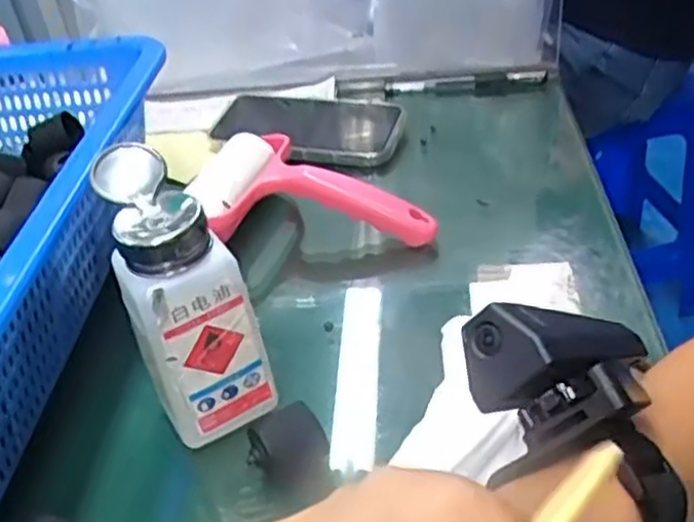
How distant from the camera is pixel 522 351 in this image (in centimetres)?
23.2

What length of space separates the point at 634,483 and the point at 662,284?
1.341m

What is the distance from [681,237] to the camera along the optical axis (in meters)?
1.446

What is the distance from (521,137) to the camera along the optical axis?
2.362ft

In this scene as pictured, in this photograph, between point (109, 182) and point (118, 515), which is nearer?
point (109, 182)

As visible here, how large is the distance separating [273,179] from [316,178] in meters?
0.029

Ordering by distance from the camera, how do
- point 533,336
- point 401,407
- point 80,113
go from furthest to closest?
point 401,407 → point 80,113 → point 533,336

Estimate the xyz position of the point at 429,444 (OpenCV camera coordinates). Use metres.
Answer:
(0.043, 0.095, 0.384)

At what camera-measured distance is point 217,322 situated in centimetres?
34.6

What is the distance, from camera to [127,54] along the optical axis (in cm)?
52.3

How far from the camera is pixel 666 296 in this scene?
4.817 feet

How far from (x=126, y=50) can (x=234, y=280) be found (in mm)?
261

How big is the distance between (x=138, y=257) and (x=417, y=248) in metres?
0.232

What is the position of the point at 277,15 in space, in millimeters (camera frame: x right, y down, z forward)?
(-69, -242, 735)

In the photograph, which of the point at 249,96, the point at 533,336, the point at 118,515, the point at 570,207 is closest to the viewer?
the point at 533,336

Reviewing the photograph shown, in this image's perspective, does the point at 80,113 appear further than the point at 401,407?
No

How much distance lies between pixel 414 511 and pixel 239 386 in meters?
0.237

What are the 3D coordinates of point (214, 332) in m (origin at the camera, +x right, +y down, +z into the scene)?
(-0.062, 0.033, 0.348)

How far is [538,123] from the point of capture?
2.385 feet

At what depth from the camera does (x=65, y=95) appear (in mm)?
548

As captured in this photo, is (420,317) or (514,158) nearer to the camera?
(514,158)

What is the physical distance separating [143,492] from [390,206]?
0.250m

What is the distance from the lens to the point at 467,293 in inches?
33.92
